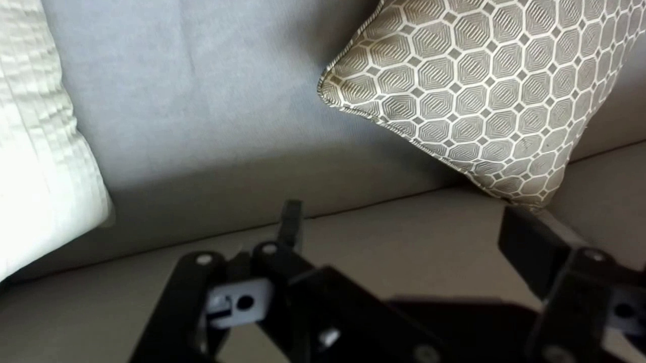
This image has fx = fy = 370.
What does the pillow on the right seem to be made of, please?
It seems to be made of woven fabric.
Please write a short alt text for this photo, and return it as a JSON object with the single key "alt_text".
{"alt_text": "Dark gripper parts in front of a couch with two pillows"}
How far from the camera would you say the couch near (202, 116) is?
20.1 inches
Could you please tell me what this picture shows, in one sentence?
A wrist or hand-held camera looks over dark gripper parts at a greyish couch with a plain white pillow on the left and a patterned pillow on the upper right.
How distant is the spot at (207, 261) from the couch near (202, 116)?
17.4 inches
